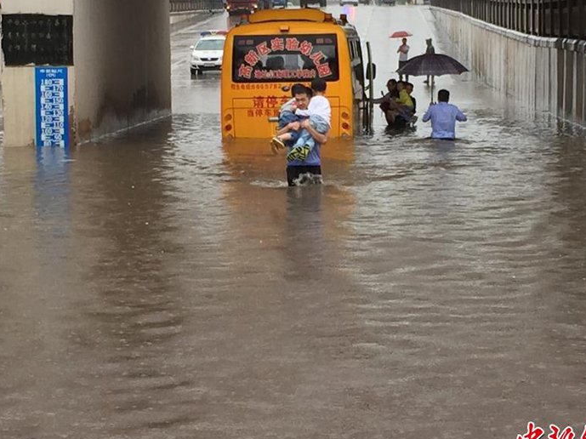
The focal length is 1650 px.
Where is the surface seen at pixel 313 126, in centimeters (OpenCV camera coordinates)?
(22, -102, 1814)

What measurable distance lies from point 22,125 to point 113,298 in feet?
49.2

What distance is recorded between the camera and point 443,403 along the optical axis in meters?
7.72

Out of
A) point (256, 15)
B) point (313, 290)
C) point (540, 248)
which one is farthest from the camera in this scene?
point (256, 15)

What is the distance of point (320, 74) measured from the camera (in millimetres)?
25801

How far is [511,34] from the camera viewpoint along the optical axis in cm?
4224

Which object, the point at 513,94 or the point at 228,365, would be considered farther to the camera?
the point at 513,94

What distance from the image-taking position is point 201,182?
63.5 feet

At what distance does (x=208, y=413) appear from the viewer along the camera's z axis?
7.57m

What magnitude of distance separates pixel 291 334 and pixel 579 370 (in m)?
1.81

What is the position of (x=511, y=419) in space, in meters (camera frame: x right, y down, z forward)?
(0.98, 0.90, 7.38)

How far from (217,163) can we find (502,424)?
49.7 feet

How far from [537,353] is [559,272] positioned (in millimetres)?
3025

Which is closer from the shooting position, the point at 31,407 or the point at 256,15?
the point at 31,407

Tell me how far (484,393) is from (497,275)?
385 centimetres

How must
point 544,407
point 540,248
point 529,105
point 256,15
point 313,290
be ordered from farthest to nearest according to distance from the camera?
point 529,105 → point 256,15 → point 540,248 → point 313,290 → point 544,407

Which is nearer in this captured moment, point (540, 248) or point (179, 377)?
point (179, 377)

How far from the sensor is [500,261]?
487 inches

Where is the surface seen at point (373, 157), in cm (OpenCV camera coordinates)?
(112, -85, 2282)

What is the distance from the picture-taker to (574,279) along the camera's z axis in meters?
11.5

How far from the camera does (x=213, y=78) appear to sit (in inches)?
2172

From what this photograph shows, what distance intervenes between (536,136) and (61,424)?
20582mm

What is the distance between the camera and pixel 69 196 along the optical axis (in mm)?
17714
